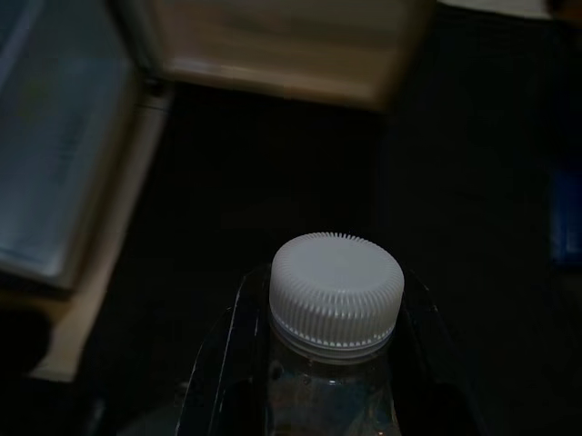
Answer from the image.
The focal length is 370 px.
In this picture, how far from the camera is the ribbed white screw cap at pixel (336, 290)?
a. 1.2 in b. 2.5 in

b

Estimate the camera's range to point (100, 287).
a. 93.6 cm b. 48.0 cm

b

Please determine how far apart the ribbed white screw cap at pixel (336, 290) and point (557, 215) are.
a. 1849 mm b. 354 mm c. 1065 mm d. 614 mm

d

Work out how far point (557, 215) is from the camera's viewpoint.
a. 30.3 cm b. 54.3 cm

b

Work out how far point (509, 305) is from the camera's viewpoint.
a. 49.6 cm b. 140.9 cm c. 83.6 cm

a

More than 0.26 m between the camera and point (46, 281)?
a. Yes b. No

a

